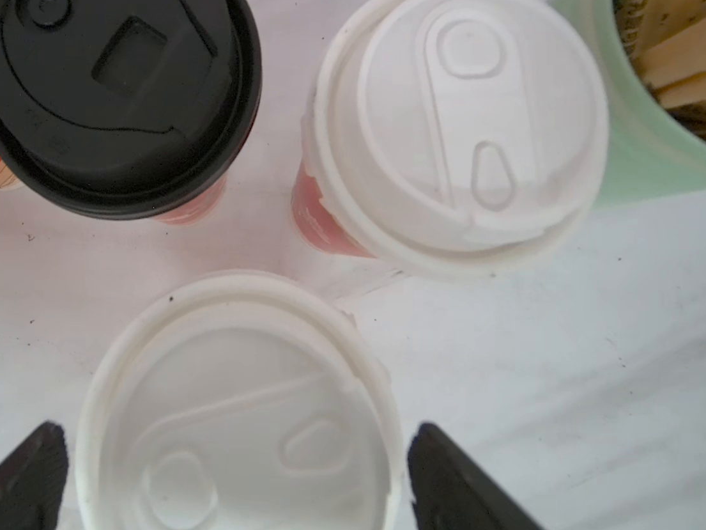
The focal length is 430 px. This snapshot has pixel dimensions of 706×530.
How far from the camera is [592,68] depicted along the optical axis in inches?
5.36

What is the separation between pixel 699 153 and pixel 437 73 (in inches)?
4.26

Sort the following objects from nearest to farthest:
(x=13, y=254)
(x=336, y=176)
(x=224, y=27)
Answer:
(x=224, y=27), (x=336, y=176), (x=13, y=254)

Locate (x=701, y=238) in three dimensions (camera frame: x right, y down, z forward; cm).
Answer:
(22.8, -2.1, 37.1)

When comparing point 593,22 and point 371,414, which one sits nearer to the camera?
point 371,414

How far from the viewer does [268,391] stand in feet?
0.35

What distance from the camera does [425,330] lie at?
316mm

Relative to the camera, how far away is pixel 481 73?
12.9 centimetres

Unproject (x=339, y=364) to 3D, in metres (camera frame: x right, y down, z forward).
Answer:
(-0.005, 0.022, 0.112)

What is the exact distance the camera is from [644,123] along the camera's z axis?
18.0cm

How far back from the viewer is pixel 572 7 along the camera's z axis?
185mm

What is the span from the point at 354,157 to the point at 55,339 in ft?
0.80

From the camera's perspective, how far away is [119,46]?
104 mm

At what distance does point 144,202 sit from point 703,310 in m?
0.38

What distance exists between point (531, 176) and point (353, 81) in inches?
2.07

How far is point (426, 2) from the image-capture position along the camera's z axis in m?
0.13

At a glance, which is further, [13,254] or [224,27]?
[13,254]

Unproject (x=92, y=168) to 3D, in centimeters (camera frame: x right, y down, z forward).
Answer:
(-6.9, -2.4, 10.0)

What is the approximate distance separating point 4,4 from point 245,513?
0.464 feet

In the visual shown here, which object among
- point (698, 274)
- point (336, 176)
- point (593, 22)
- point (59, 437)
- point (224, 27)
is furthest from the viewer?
point (698, 274)

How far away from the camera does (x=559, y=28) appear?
0.441 feet

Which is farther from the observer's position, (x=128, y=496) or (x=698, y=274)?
(x=698, y=274)

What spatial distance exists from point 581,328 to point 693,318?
0.250ft
